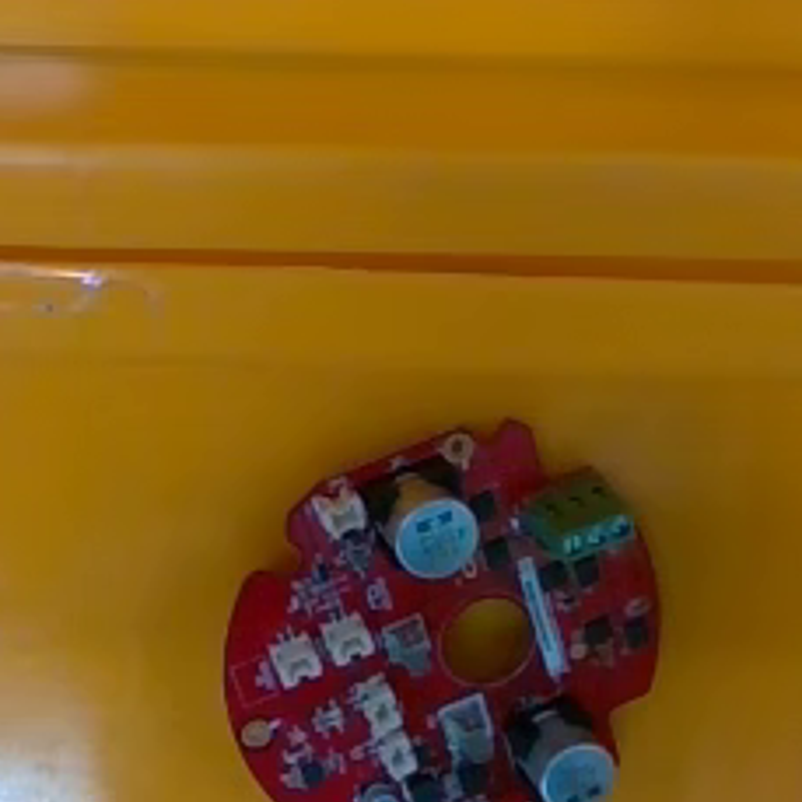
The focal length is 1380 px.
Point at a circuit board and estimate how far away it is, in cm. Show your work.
Location: (355, 684)
Opposite edges: (239, 747), (644, 555)
Span in the image = sqrt((644 - 239)**2 + (747 - 555)**2) = 448 px
Actual span ~ 9.0 cm
Distance = focal length * actual span / span in the image = 1380 * 9.0 / 448 = 27.7 cm
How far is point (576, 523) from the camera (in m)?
0.27
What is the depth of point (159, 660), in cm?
28.3
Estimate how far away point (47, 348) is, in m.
0.20
